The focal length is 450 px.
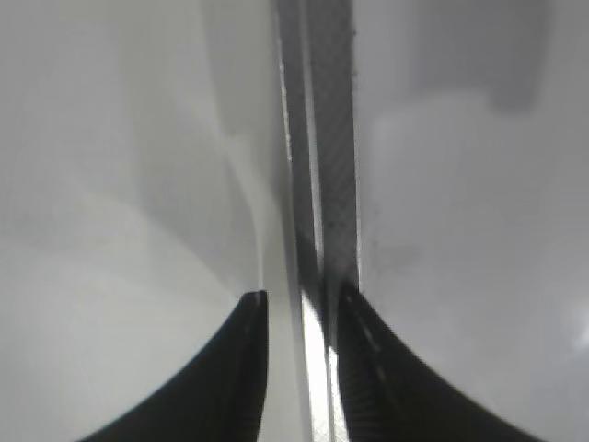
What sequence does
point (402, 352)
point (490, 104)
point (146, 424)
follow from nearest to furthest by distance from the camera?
point (146, 424) < point (402, 352) < point (490, 104)

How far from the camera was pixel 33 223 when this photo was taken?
0.427 feet

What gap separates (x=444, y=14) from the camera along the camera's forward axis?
0.391ft

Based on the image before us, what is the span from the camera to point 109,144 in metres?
0.124

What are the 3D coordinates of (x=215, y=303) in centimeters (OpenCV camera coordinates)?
(-2.5, 3.1, 14.3)

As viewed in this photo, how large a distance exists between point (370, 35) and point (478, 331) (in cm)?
10.2

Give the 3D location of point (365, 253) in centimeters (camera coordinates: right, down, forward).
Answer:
(2.3, 1.5, 14.6)

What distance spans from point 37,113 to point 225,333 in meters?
0.078

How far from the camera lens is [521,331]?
156mm

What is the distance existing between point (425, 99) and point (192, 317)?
96mm

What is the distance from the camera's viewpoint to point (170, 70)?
0.118m

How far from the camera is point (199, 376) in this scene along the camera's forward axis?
0.078 meters

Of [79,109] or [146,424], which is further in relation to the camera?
[79,109]

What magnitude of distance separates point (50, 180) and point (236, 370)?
82 millimetres

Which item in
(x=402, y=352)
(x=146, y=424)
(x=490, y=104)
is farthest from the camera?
(x=490, y=104)

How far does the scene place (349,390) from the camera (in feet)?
0.333

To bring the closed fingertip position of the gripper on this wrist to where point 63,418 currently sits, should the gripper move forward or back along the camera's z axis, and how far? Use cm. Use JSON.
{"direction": "forward", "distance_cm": 3.7}

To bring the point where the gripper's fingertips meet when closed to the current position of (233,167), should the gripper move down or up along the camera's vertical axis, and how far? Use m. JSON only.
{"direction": "up", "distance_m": 0.047}

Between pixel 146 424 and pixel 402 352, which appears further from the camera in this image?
pixel 402 352

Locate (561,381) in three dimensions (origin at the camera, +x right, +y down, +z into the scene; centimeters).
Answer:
(9.7, 6.3, 16.5)

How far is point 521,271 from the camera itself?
147 millimetres

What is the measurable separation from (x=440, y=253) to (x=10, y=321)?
0.135m

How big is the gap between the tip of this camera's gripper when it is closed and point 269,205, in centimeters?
4.2

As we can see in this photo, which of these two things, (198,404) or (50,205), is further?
(50,205)

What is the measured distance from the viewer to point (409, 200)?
135 mm

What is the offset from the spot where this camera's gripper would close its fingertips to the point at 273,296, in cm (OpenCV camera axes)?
(-1.0, -0.5, 3.1)

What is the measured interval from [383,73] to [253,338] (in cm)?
8.1
